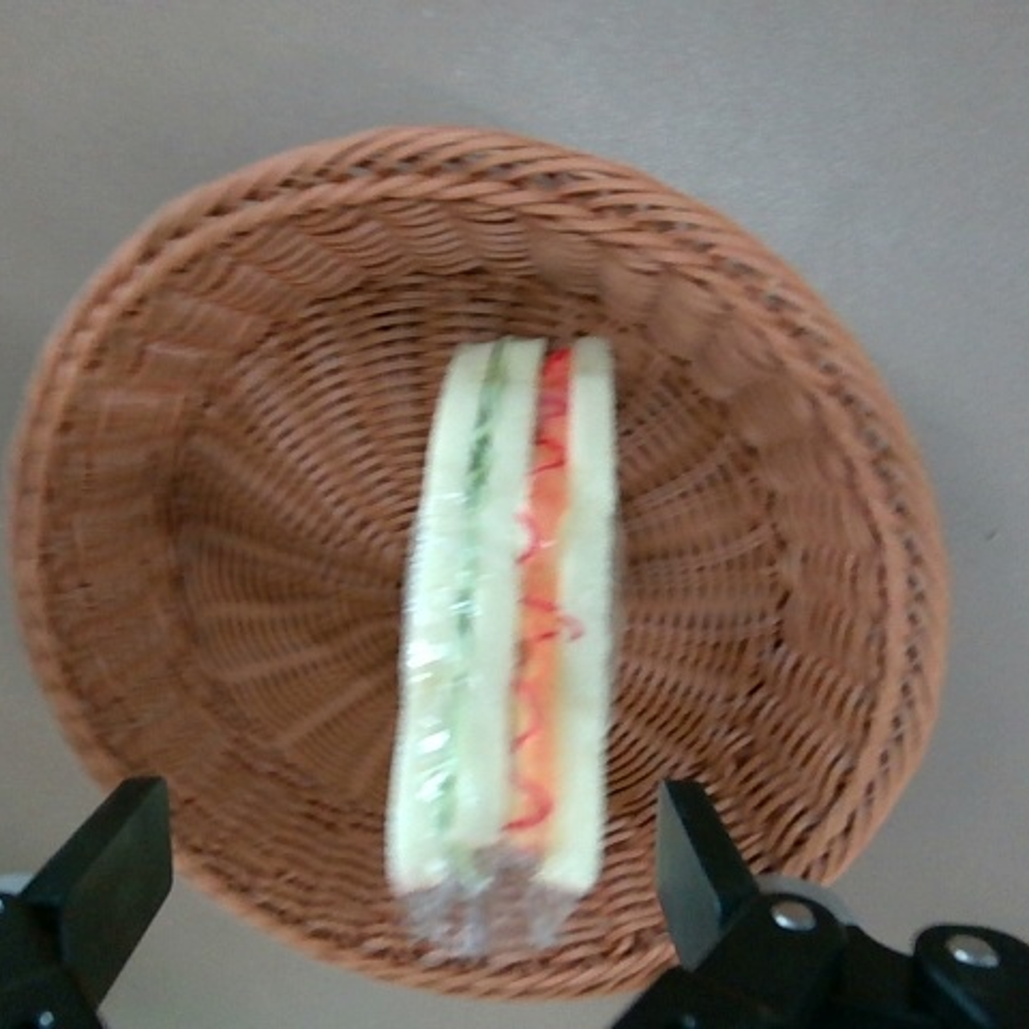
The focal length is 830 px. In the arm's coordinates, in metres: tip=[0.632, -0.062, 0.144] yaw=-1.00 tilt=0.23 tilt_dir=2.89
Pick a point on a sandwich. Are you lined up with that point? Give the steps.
Sandwich: pixel (511, 644)
Going straight down, the gripper lands at: (457, 693)
Error right in the picture ≈ 0.012 m
Error up in the picture ≈ 0.009 m
Picture right, in the arm's axes = (cos(yaw), sin(yaw)) = (cos(-1.00), sin(-1.00)) = (0.540, -0.841)
Picture up, in the arm's axes = (-sin(yaw), cos(yaw)) = (0.841, 0.540)
Move = error right × picture right + error up × picture up = 0.012 × (0.540, -0.841) + 0.009 × (0.841, 0.540) = (0.014, -0.005) m
New position = tip + move = (0.632, -0.062) + (0.014, -0.005) = (0.646, -0.067) m
Length of the move = √(0.014² + (-0.005)²) = 0.015 m
Lined up (within 0.02 m)? 0.015 < 0.02, so yes
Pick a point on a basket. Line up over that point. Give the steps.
Basket: pixel (114, 558)
Going straight down, the gripper lands at: (457, 693)
Error right in the picture ≈ -0.140 m
Error up in the picture ≈ -0.001 m
Picture right, in the arm's axes = (cos(yaw), sin(yaw)) = (cos(-1.00), sin(-1.00)) = (0.540, -0.841)
Picture up, in the arm's axes = (-sin(yaw), cos(yaw)) = (0.841, 0.540)
Move = error right × picture right + error up × picture up = -0.140 × (0.540, -0.841) + (-0.001) × (0.841, 0.540) = (-0.076, 0.117) m
New position = tip + move = (0.632, -0.062) + (-0.076, 0.117) = (0.556, 0.055) m
Length of the move = √((-0.076)² + 0.117²) = 0.140 m
Already lined up (within 0.02 m)? 0.140 ≥ 0.02, so no
